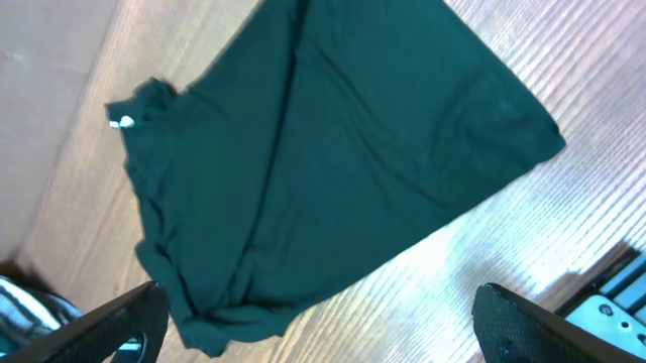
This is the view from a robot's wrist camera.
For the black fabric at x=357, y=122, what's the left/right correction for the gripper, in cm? right 4.4 centimetres
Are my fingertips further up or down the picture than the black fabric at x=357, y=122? down
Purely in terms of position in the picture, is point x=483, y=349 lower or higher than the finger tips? lower
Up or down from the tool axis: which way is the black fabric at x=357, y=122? down
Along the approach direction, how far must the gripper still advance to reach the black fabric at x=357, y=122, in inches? approximately 12.7 inches
